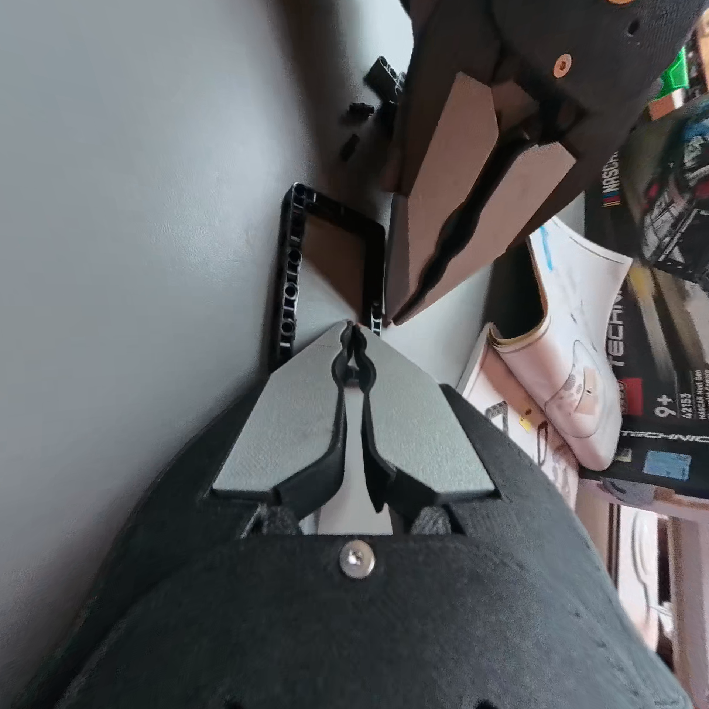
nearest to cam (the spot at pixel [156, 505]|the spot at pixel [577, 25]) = spot at pixel [156, 505]
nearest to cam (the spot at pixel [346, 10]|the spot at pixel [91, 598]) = spot at pixel [91, 598]
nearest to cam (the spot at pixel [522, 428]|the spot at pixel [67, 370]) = spot at pixel [67, 370]
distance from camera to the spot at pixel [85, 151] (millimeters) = 99
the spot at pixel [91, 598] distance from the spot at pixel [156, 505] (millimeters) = 57
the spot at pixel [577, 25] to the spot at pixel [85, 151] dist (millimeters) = 164
